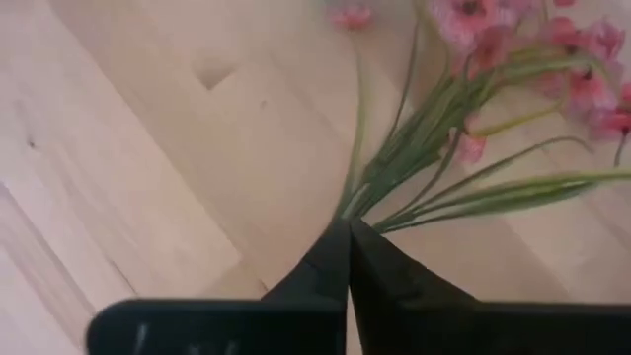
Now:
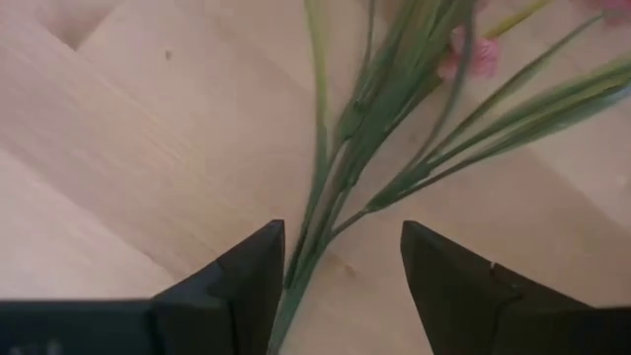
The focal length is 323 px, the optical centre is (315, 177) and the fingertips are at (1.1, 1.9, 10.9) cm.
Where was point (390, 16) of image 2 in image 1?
[416, 104]
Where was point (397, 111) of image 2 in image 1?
[405, 171]
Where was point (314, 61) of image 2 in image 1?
[357, 124]
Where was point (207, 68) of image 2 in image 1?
[285, 116]
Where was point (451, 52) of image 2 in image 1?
[448, 141]
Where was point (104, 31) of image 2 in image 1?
[227, 82]
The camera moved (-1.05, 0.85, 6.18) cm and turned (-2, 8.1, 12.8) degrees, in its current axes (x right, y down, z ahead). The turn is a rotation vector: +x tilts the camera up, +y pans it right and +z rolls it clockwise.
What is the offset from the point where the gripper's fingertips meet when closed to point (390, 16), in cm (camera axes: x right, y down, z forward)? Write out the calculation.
In image 1: (416, 104)
Lens distortion: small
With the camera's turn undone = (416, 104) rotated by (2, -8.1, -12.8) degrees = (349, 79)
Shift in y = 79 - 16 = 63 px
Pixels from centre = 79 - 177 = -98 px
Depth = (focal length * move down - pixels from centre * move ahead) / shift = (323 * 0.85 - (-98) * 6.18) / 63 = (274.55 - (-605.64)) / 63 = 880.19 / 63 = 14.0 cm
Right of the camera = (x - centre x) * depth / focal length = (390 - 315) * 14.0 / 323 = 3.3 cm
Down from the camera = (y - centre y) * depth / focal length = (16 - 177) * 14.0 / 323 = -7.0 cm
From the fingertips = (right, down, depth) - fingertips = (3.3, -7.0, 14.0) - (1.1, 1.9, 10.9) = (2.2, -8.9, 3.1) cm
Between the fingers? no
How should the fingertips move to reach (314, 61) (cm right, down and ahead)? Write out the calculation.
In image 1: (357, 124)
Lens distortion: small
With the camera's turn undone = (357, 124) rotated by (2, -8.1, -12.8) degrees = (298, 110)
Shift in y = 110 - 61 = 49 px
Pixels from centre = 110 - 177 = -67 px
Depth = (focal length * move down - pixels from centre * move ahead) / shift = (323 * 0.85 - (-67) * 6.18) / 49 = (274.55 - (-414.06)) / 49 = 688.61 / 49 = 14.1 cm
Right of the camera = (x - centre x) * depth / focal length = (314 - 315) * 14.1 / 323 = 0.0 cm
Down from the camera = (y - centre y) * depth / focal length = (61 - 177) * 14.1 / 323 = -5.1 cm
From the fingertips = (right, down, depth) - fingertips = (0.0, -5.1, 14.1) - (1.1, 1.9, 10.9) = (-1.1, -7.0, 3.2) cm
Between the fingers? no
